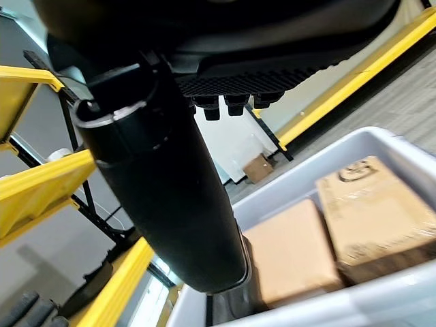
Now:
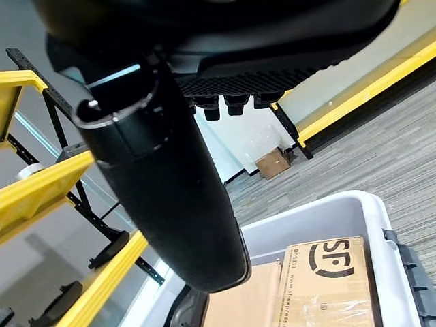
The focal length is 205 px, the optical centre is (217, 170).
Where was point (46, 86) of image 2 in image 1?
[63, 86]
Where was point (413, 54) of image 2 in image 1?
[363, 71]
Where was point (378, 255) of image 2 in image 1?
[391, 146]
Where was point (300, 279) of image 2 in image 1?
[334, 192]
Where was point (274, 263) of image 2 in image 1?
[306, 200]
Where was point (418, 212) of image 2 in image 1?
hidden
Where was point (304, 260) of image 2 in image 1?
[334, 181]
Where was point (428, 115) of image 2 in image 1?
[382, 113]
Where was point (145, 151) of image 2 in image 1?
on the gripper
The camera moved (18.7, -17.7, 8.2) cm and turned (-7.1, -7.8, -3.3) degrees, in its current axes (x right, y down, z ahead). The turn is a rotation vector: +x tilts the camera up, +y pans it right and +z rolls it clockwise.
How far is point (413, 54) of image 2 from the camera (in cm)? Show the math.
Same point in image 1: (363, 71)
Lens distortion: small
Corrected for the turn = (363, 71) rotated by (7.1, 7.8, 3.3) degrees = (432, 34)
Disparity in y = 34 - 54 = -20 px
Pixels from centre = 34 - 170 = -136 px
Depth = (focal length * move down - pixels from centre * move ahead) / disparity = (205 * (-17.7) - (-136) * 8.2) / (-20) = (-3628.5 - (-1115.2)) / (-20) = -2513.3 / (-20) = 125.7 cm
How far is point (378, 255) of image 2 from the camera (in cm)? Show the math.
Same point in image 1: (391, 146)
Lens distortion: small
Corrected for the turn = (391, 146) rotated by (7.1, 7.8, 3.3) degrees = (453, 127)
Disparity in y = 127 - 255 = -128 px
Pixels from centre = 127 - 170 = -43 px
Depth = (focal length * move down - pixels from centre * move ahead) / disparity = (205 * (-17.7) - (-43) * 8.2) / (-128) = (-3628.5 - (-352.6)) / (-128) = -3275.9 / (-128) = 25.6 cm
